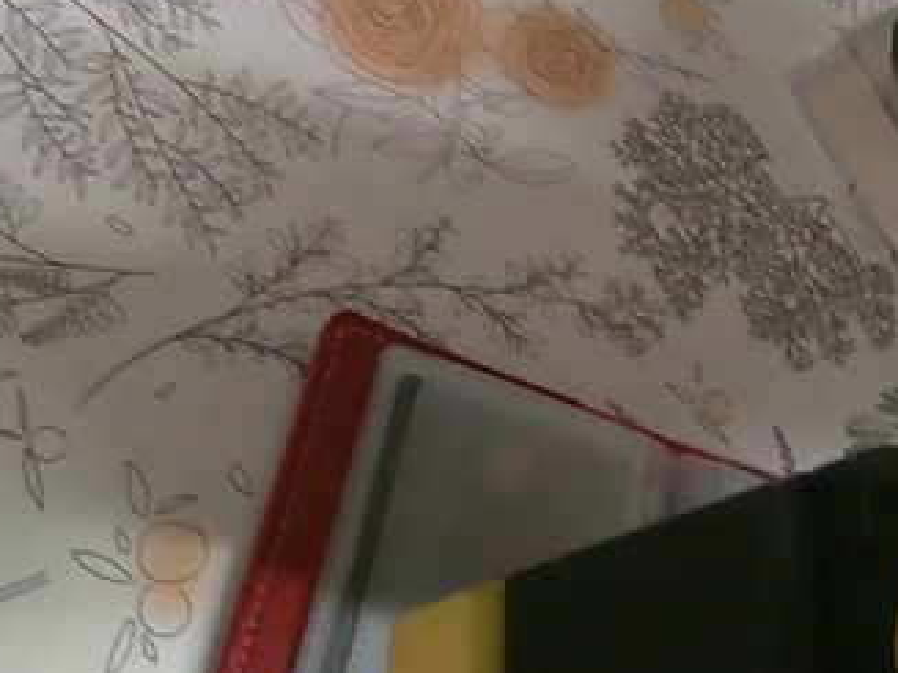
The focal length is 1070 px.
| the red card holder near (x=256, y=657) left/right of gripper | Left |
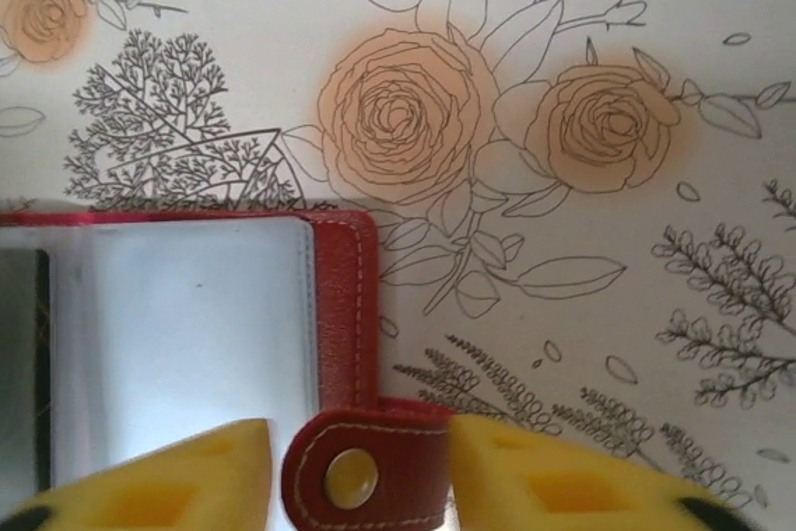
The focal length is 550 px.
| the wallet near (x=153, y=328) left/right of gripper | Left |
